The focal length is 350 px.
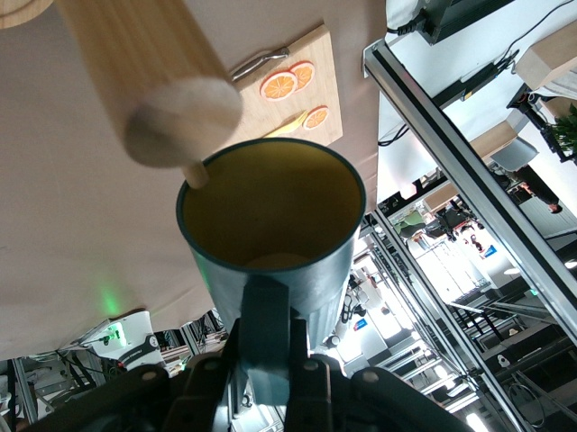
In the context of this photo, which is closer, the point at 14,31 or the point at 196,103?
the point at 196,103

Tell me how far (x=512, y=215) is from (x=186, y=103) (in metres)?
0.511

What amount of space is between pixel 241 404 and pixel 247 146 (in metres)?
0.107

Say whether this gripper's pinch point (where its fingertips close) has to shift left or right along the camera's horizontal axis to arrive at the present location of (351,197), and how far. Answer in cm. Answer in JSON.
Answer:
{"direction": "right", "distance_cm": 3.6}

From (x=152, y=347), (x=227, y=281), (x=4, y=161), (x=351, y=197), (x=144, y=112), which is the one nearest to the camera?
(x=144, y=112)

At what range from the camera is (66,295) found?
2.609ft

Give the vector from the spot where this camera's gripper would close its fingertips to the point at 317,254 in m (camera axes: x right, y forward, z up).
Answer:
(0.025, 0.025, 0.044)

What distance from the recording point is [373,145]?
982 mm

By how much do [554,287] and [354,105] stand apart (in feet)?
1.547

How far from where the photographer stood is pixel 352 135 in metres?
0.849

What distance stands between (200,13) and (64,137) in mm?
218

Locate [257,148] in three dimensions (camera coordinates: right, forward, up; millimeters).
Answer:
(-15, 159, 32)

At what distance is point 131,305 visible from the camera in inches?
43.34

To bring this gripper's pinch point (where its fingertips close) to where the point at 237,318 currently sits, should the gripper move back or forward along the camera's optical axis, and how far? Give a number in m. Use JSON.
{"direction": "back", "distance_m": 0.018}

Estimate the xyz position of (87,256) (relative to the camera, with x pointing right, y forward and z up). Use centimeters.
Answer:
(-40.6, 69.0, -7.4)

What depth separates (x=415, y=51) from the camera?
677mm

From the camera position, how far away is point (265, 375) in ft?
0.388

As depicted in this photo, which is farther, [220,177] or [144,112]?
[220,177]

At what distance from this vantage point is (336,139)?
0.824 metres

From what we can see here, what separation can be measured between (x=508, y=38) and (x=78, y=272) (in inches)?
44.47

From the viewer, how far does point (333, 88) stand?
1.969 ft

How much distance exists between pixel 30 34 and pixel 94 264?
532 mm

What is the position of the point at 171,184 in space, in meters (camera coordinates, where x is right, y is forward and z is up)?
(-0.214, 0.624, 0.064)

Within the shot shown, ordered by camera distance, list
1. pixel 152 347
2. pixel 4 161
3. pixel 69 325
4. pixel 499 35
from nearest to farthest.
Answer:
pixel 4 161 < pixel 499 35 < pixel 69 325 < pixel 152 347

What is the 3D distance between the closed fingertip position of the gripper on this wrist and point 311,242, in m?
0.059

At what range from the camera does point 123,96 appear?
0.104m

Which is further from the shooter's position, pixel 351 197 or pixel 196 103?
pixel 351 197
